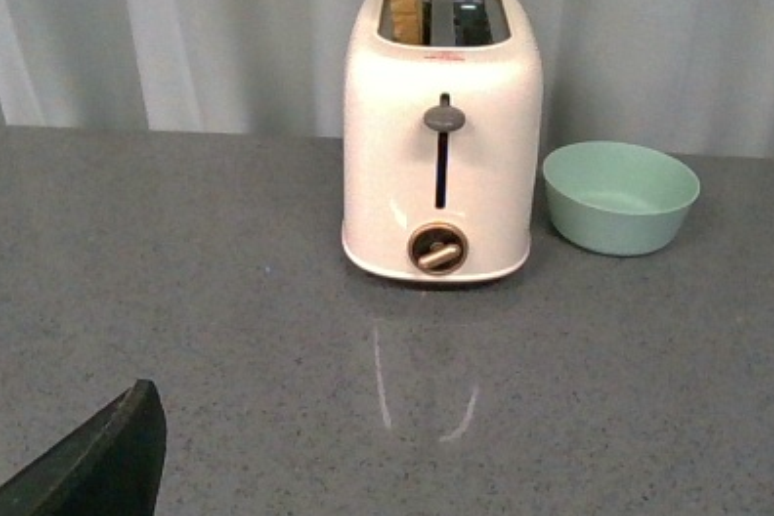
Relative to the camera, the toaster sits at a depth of 451 mm.
